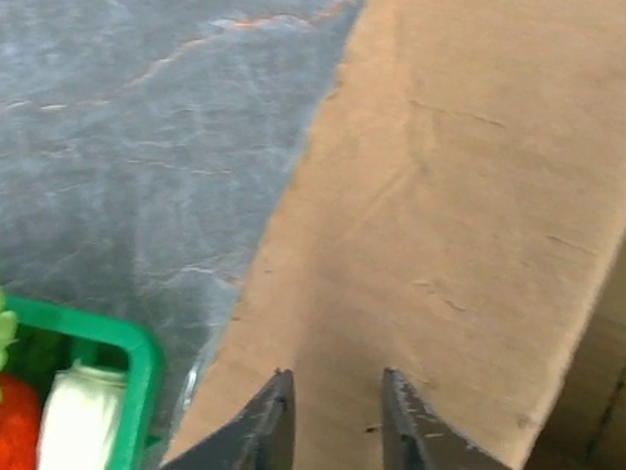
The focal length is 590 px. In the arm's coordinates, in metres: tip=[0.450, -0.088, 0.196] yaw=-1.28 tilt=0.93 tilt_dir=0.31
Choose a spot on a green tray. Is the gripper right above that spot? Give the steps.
Green tray: at (136, 348)
Where the gripper would land: (337, 386)
Error right in the picture ≈ -0.098 m
Error up in the picture ≈ 0.011 m
Picture right, in the arm's axes = (cos(yaw), sin(yaw)) = (cos(-1.28), sin(-1.28)) = (0.287, -0.958)
Picture up, in the arm's axes = (-sin(yaw), cos(yaw)) = (0.958, 0.287)
Move = error right × picture right + error up × picture up = -0.098 × (0.287, -0.958) + 0.011 × (0.958, 0.287) = (-0.018, 0.097) m
Goal = tip + move = (0.450, -0.088) + (-0.018, 0.097) = (0.432, 0.009) m
Length of the move = √((-0.018)² + 0.097²) = 0.099 m
Lined up (within 0.02 m)? 0.099 ≥ 0.02, so no
